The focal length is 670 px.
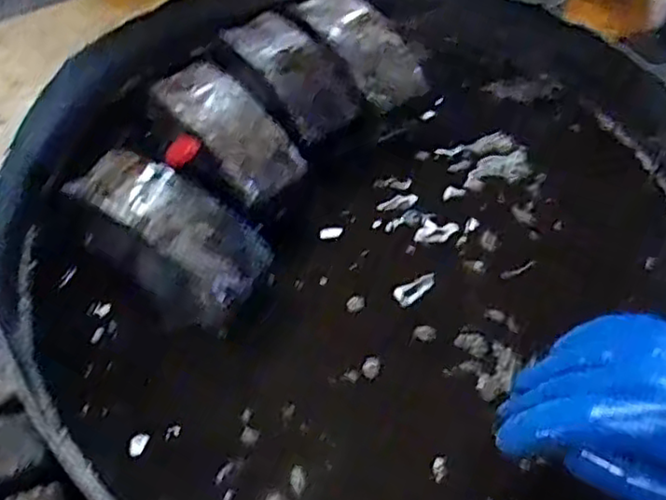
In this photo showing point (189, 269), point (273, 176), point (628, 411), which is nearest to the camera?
point (628, 411)

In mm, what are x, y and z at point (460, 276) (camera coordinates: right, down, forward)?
(107, 22, 563)

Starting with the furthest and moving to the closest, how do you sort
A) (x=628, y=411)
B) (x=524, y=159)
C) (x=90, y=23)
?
(x=90, y=23) → (x=524, y=159) → (x=628, y=411)

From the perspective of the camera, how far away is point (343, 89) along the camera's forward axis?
1.941ft

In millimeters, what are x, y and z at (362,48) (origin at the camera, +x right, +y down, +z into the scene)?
(27, -184, 605)

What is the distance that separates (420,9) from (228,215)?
1.071 ft

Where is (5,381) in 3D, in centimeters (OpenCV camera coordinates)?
(-30.6, 12.2, 61.7)

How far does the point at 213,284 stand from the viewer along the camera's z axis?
0.488 metres

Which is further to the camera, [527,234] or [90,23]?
[90,23]

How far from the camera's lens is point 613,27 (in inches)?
55.98

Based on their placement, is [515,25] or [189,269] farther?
[515,25]

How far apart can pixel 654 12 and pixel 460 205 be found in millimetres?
1076

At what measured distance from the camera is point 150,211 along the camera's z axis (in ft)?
1.618

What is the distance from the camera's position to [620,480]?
0.389m

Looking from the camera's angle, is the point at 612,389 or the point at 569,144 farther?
the point at 569,144

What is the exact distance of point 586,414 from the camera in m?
0.389

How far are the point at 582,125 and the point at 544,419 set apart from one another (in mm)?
356

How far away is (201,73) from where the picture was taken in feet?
1.892

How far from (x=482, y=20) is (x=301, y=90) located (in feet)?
0.686

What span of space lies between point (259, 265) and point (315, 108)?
173mm

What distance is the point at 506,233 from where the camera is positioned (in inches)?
23.07

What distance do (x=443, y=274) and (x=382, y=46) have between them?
0.221 m

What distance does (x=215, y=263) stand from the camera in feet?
1.605
